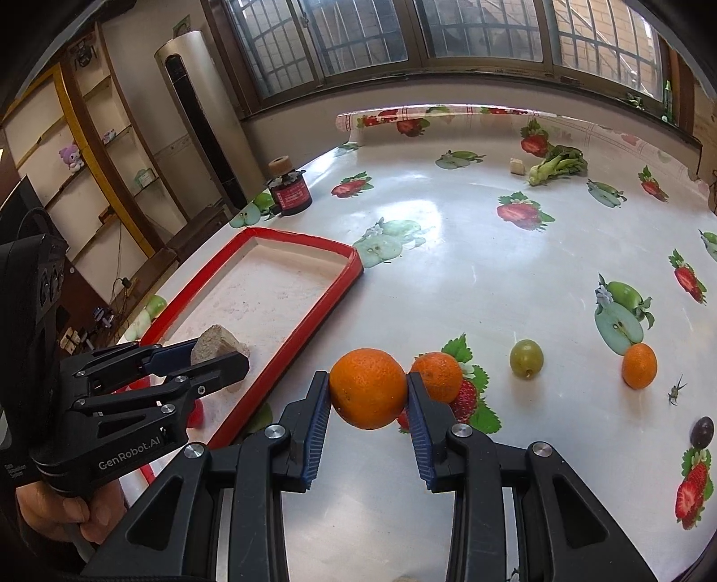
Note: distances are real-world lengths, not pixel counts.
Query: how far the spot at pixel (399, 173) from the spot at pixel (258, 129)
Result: Approximately 182.1 cm
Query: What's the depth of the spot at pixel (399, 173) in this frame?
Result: Approximately 41.5 cm
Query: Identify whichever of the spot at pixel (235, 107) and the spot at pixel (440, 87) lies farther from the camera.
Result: The spot at pixel (235, 107)
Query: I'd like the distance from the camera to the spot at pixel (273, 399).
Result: Approximately 21.0 cm
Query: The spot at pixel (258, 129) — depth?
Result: Approximately 160.3 cm
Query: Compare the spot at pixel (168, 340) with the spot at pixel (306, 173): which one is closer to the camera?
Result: The spot at pixel (168, 340)
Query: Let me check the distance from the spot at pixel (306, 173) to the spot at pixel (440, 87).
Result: Approximately 96.5 cm
